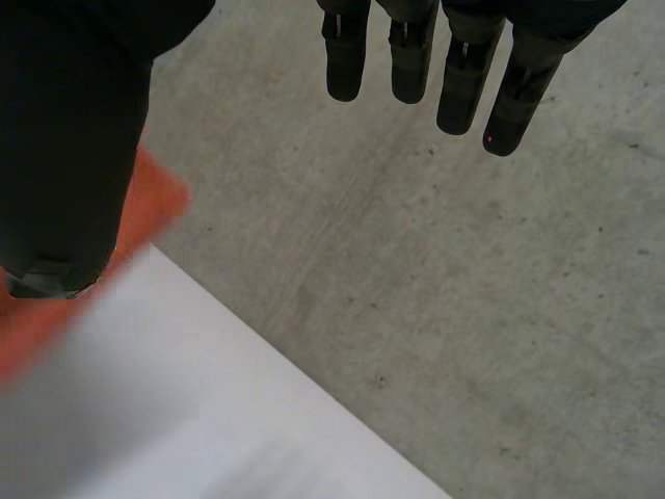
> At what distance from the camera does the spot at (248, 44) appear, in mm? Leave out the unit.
785
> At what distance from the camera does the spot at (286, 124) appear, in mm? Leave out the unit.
748
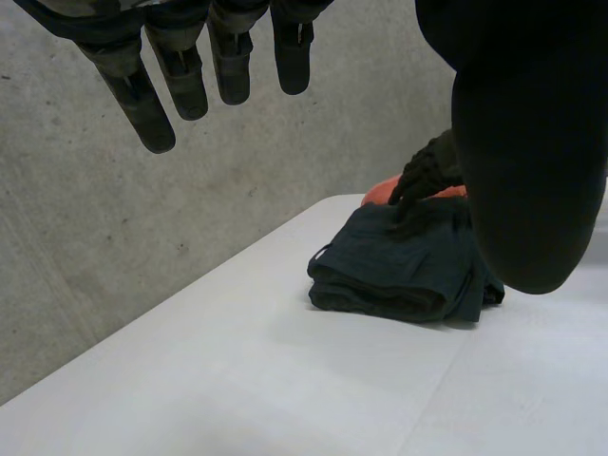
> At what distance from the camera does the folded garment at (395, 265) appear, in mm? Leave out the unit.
440
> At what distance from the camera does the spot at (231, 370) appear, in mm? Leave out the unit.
439
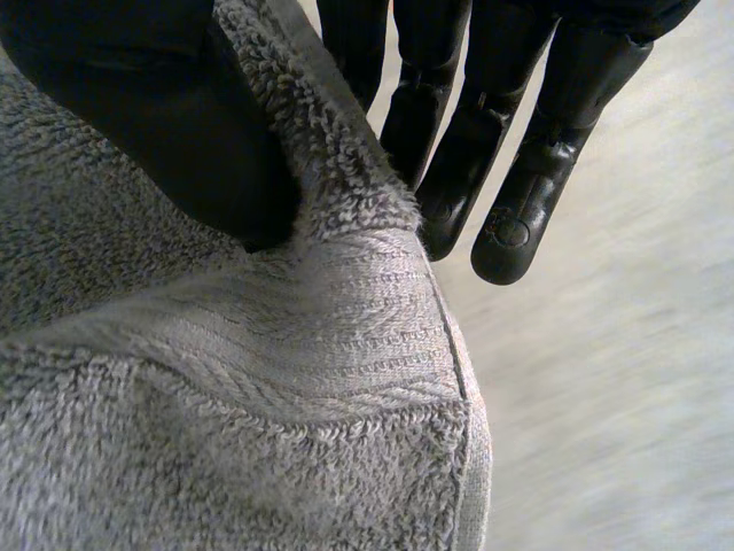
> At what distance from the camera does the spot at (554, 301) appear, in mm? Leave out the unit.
488
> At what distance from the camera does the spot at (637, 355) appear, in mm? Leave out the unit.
488
